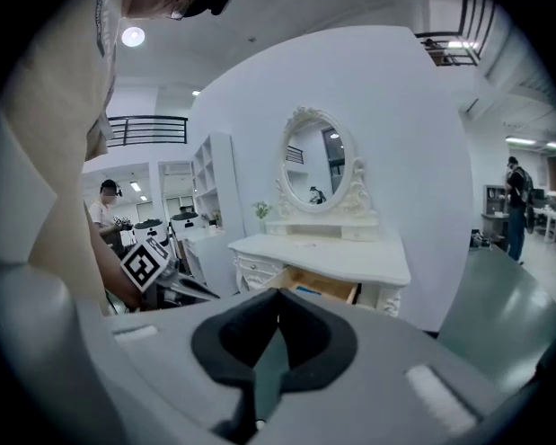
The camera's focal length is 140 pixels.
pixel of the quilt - Not visible.
